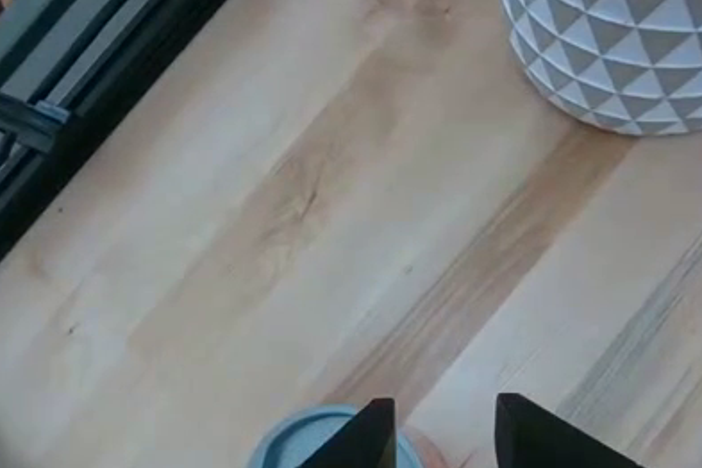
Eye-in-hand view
Input: Give the lateral move that would center the gripper on the white patterned pot at column 652, row 56. (Unit: inches)
Output: From here, 3.1 in right.
Input: Need the vertical delta between the gripper's pointing axis and the white patterned pot at column 652, row 56 in gripper coordinates. (Unit: inches)
Output: Go 2.9 in up.
Input: How far does the TCP still need to travel forward to reach the level of the white patterned pot at column 652, row 56? (Unit: inches)
Output: 4.6 in or so.
